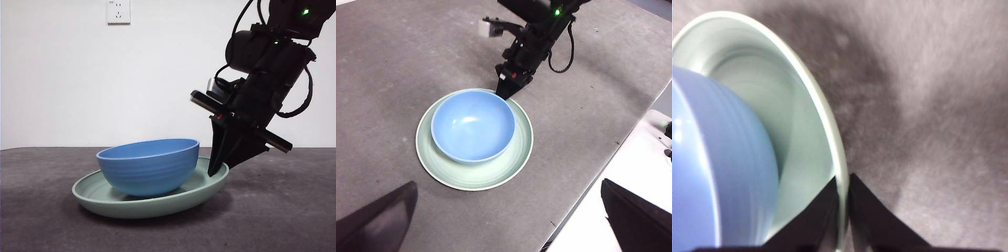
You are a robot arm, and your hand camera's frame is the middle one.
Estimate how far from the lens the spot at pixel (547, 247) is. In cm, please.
36.2 cm
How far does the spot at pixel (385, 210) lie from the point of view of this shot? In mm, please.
96 mm
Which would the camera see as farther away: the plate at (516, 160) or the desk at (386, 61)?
The desk
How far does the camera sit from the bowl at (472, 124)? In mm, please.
473 mm
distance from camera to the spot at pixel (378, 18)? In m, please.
0.662 m
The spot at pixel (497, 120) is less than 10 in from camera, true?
Nope
